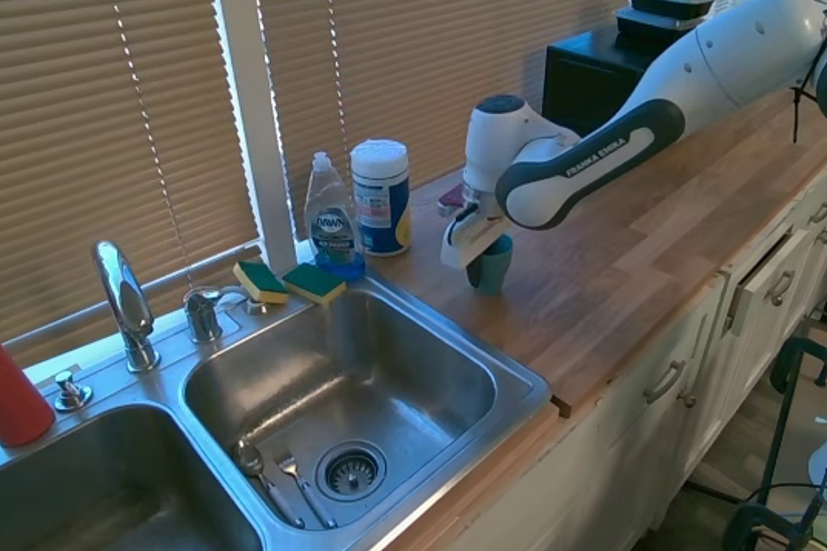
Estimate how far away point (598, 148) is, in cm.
74.7
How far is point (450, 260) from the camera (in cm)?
95.2
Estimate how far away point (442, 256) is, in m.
0.959
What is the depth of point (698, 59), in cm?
70.3
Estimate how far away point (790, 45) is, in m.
0.651
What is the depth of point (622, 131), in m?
0.729
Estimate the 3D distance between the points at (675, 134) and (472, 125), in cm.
28.4
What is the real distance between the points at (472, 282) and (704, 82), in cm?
51.4
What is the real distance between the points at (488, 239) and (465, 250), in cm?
6.9
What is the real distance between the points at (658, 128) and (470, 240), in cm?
34.3
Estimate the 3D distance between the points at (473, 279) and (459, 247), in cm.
14.7
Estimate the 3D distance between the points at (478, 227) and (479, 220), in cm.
1.0
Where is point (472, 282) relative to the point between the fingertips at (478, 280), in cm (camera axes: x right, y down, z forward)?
-1.2, 0.1, -1.6
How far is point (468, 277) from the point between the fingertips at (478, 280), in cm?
2.6
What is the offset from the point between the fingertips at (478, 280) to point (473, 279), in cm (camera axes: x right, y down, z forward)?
-1.0, -0.5, -2.5
